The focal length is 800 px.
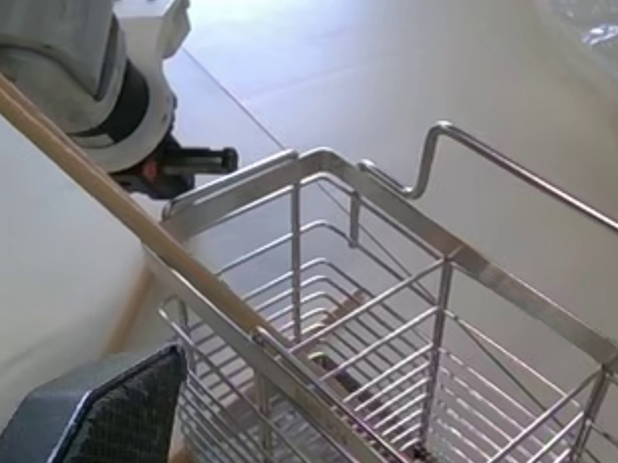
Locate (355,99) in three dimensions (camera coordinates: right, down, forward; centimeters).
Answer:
(3.6, -9.9, 62.0)

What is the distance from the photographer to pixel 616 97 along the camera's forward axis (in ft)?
1.89

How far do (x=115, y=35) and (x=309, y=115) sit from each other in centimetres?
27.1

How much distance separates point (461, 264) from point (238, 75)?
1.326 feet

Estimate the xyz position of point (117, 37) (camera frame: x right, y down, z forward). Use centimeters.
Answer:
(-7.9, -8.0, 34.2)

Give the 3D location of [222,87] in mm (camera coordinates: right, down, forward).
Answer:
(-66, -109, 630)

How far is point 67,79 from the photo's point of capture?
325mm

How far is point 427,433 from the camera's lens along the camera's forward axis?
36.0 centimetres

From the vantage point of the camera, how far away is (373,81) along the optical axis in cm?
64.2

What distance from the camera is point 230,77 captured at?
2.111 feet

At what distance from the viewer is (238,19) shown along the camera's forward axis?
723mm

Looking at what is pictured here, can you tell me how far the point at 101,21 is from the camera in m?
0.33

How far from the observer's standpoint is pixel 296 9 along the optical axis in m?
0.74

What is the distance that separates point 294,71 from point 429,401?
36.9cm

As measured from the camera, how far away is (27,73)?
315mm
